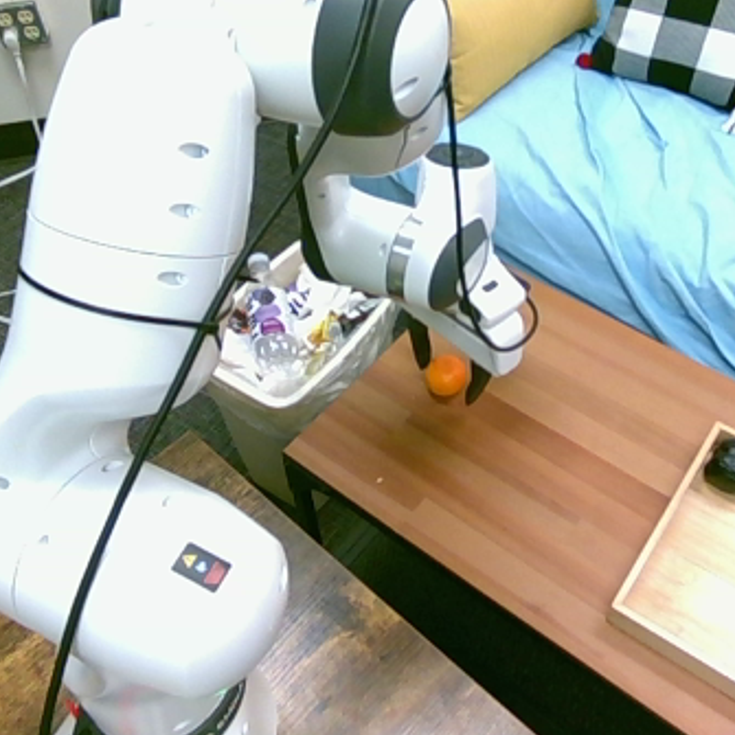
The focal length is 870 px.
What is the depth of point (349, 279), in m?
0.883
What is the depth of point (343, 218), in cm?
84.9
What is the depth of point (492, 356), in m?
0.991
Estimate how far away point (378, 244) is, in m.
0.856
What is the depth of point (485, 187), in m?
0.892
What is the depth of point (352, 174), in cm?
72.7
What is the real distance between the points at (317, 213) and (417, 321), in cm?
30.5
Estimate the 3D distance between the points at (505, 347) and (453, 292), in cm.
15.1
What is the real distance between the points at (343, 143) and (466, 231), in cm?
21.1
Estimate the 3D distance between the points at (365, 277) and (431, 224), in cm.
8.5
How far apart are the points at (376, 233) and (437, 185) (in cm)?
8.0
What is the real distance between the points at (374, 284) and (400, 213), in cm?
7.5
